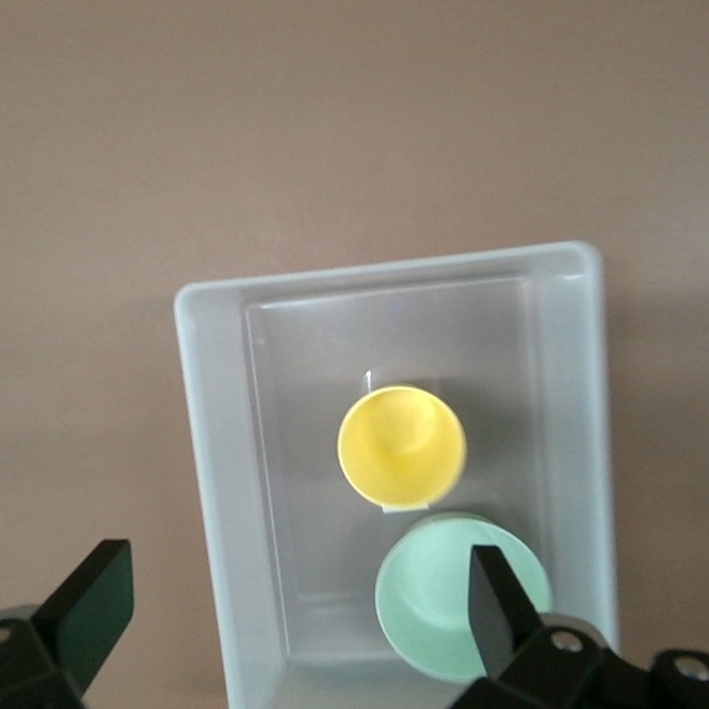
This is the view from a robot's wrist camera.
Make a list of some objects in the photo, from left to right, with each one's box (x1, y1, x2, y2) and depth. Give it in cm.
1. white plastic bin: [176, 242, 617, 709], 40.8 cm
2. yellow cup: [338, 386, 465, 508], 40.3 cm
3. mint green cup: [375, 513, 552, 682], 42.9 cm

